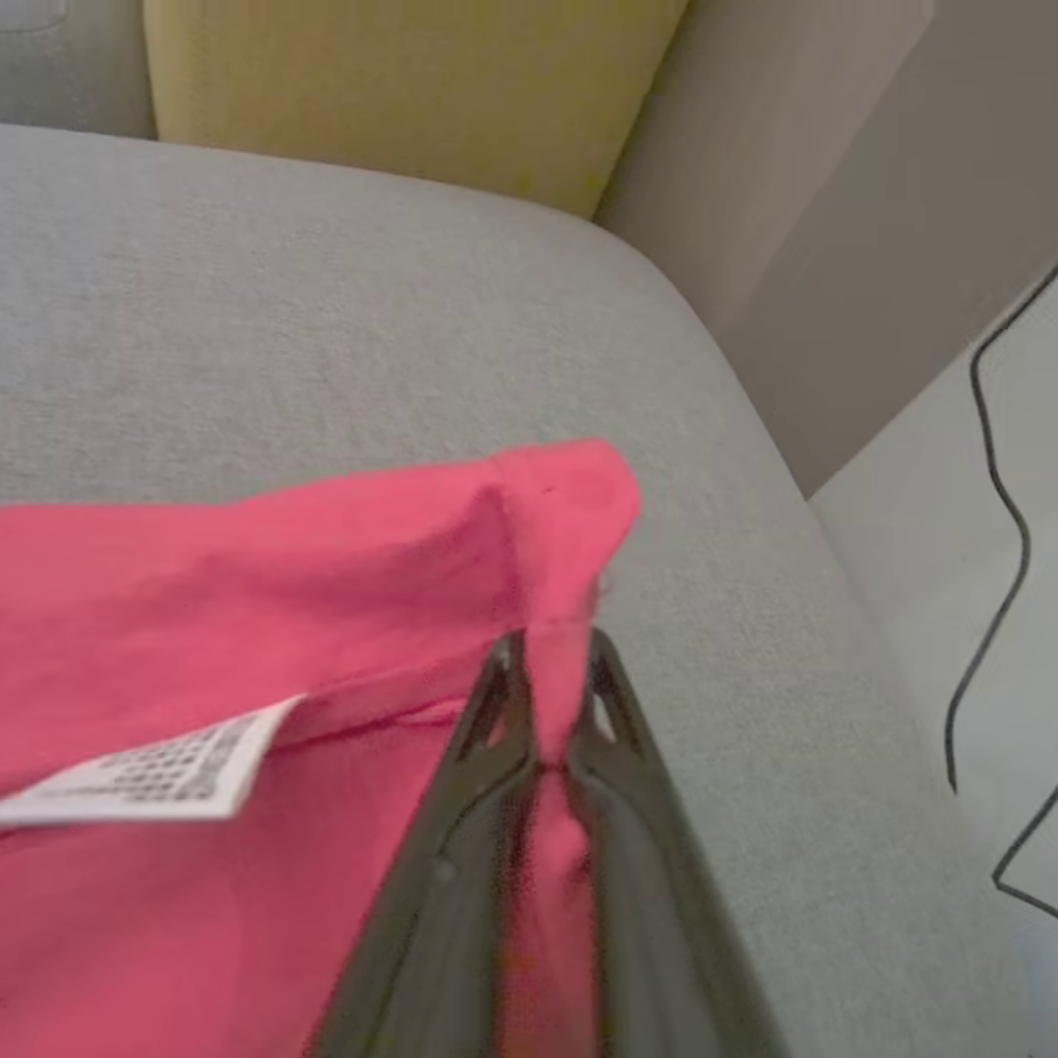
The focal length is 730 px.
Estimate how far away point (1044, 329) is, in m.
0.516
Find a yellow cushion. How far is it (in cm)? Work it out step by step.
Pixel: (475, 93)
Opposite edges: (156, 108), (638, 108)
Span in the image = 638 - 156 = 482 px
Actual span: about 30.4 cm
Depth = focal length * actual span / span in the image = 730 * 30.4 / 482 = 46.0 cm
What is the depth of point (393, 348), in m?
0.301
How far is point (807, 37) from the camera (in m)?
0.392
